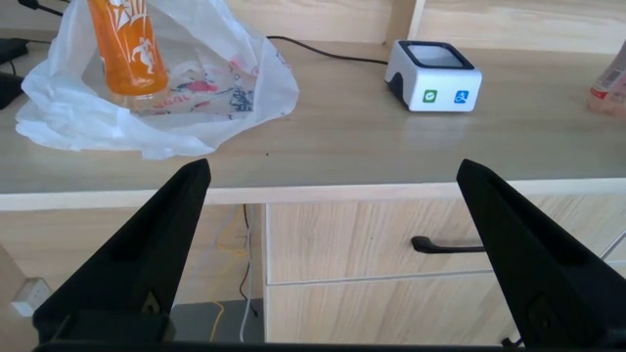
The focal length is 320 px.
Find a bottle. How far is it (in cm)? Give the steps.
Pixel: (135, 73)
Opposite edges: (101, 58), (157, 45)
Apparent size = sqrt((157 - 101)^2 + (58 - 45)^2) = 57 px
Actual size ≈ 6.2 cm
Distance = focal length * actual size / apparent size = 320 * 6.2 / 57 = 34.8 cm
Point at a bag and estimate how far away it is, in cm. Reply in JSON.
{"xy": [233, 87], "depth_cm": 44.2}
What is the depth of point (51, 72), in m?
0.33
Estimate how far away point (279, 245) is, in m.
0.34
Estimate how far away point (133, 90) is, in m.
0.38
